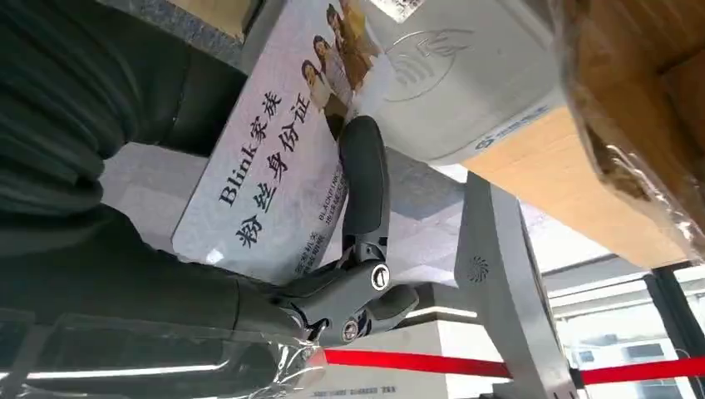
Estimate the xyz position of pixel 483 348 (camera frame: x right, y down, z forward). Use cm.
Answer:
(121.9, 137.0, 334.5)

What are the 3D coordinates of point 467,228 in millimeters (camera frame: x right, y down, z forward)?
(421, 95, 1322)

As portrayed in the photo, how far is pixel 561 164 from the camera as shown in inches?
9.84

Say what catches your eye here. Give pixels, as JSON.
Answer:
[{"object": "sensor", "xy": [449, 76]}, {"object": "card", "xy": [283, 157]}]

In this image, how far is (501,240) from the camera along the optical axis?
1.236 meters

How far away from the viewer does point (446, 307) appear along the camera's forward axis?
323.7 centimetres

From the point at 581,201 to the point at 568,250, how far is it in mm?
2836

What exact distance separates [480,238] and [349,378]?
2.813m

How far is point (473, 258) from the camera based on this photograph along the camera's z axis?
127.2cm

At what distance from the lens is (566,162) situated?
0.816 ft

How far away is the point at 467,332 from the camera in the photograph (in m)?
3.299

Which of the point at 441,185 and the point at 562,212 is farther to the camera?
the point at 441,185

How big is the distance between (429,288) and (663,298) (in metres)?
1.826

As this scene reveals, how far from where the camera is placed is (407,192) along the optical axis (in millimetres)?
1808

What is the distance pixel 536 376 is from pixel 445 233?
1.292 meters

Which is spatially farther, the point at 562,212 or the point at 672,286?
the point at 672,286

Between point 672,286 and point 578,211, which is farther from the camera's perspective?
point 672,286

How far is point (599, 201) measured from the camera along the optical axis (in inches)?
11.87
